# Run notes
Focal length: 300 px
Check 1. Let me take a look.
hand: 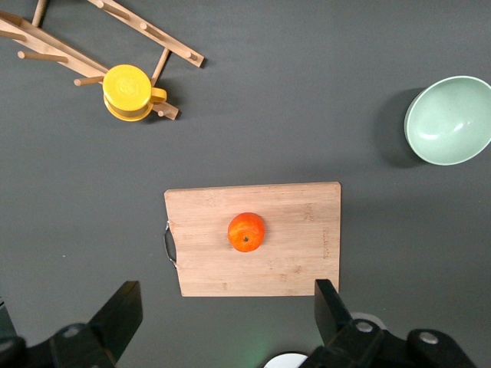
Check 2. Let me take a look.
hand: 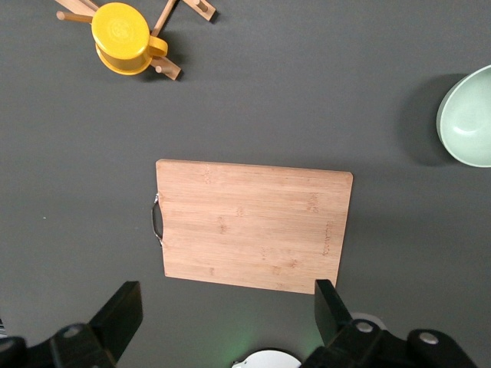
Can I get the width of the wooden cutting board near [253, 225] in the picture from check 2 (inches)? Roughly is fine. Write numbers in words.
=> Thirteen inches.
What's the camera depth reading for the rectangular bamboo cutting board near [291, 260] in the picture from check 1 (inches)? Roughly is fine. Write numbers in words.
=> Twenty-three inches.
